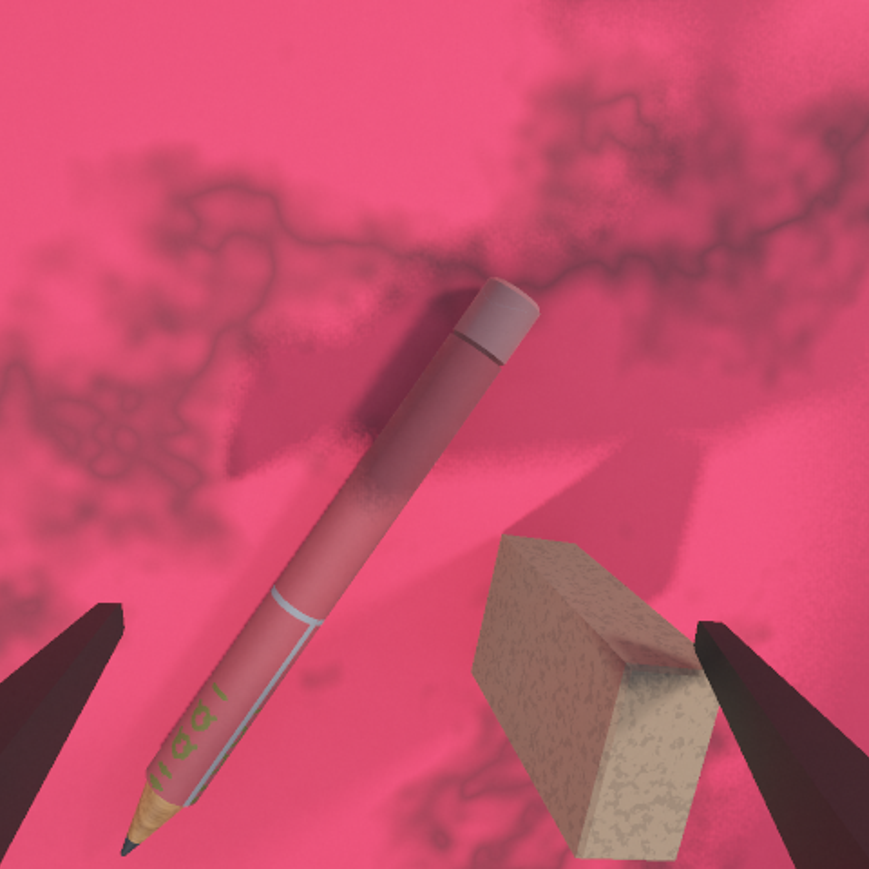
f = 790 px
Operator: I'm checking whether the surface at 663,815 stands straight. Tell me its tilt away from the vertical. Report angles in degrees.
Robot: around 90 degrees
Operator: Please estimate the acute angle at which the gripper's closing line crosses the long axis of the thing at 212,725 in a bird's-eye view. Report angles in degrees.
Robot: around 56 degrees
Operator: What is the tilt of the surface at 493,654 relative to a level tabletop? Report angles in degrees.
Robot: around 90 degrees
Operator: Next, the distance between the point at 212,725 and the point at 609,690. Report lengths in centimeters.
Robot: around 8 cm
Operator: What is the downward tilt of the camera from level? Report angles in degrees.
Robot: around 72 degrees
